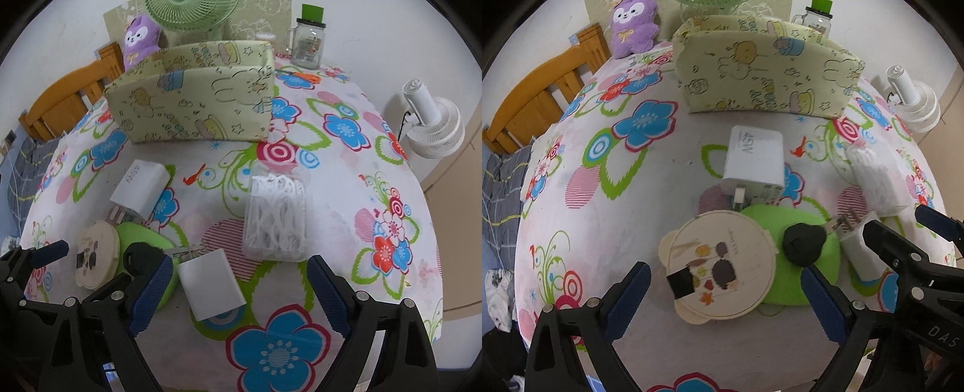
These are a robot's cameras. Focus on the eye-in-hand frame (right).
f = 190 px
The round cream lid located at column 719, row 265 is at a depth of 11.5 centimetres.
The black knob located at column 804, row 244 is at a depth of 12.0 centimetres.
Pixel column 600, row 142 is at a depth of 17.9 centimetres.
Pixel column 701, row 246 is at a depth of 12.1 centimetres.
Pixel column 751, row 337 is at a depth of 11.1 centimetres.
